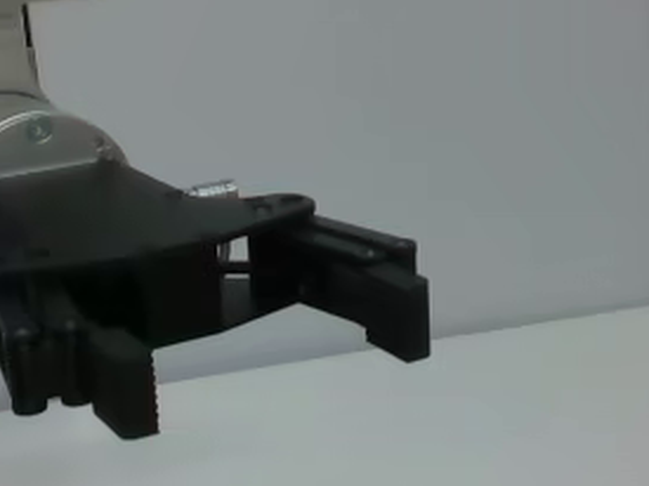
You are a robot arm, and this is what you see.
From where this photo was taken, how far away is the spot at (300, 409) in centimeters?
Along the camera's viewing axis, the spot at (300, 409) is 81.0 centimeters out.
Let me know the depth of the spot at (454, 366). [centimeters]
Measured from the camera, the spot at (454, 366) is 86.1 centimeters away.
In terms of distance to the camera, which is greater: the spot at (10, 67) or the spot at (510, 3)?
Of the spot at (10, 67) and the spot at (510, 3), the more distant from the viewpoint is the spot at (510, 3).
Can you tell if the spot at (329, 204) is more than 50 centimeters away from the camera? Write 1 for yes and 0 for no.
1
